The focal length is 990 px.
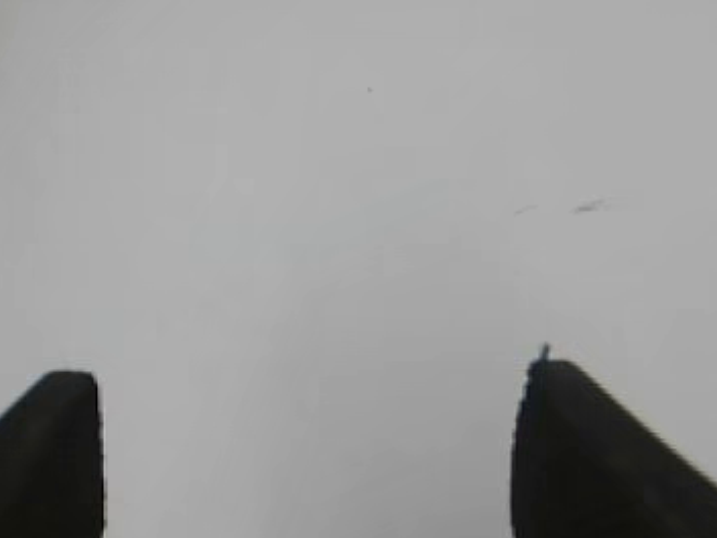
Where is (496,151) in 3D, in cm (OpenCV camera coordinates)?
(5.6, -4.8, 40.4)

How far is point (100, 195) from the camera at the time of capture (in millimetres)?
391

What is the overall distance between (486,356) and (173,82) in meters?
0.177

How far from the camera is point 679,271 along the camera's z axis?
375mm

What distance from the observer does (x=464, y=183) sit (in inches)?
15.59

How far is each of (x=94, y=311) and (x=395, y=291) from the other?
0.366 feet

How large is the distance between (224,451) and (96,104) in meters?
0.163

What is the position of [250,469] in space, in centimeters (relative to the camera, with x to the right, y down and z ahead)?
(-3.6, 6.8, 33.8)

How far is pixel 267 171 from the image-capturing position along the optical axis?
0.398 meters

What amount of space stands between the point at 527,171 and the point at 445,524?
5.73 inches

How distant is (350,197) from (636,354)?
12.2 cm

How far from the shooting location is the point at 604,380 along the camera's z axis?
353 millimetres

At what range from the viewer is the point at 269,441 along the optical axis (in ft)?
1.125

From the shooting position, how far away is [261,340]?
362mm

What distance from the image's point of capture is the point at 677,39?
0.433m

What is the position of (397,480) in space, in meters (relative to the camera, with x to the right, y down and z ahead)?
(0.013, 0.071, 0.337)

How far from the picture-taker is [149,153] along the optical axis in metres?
0.401

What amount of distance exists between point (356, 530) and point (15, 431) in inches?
9.55
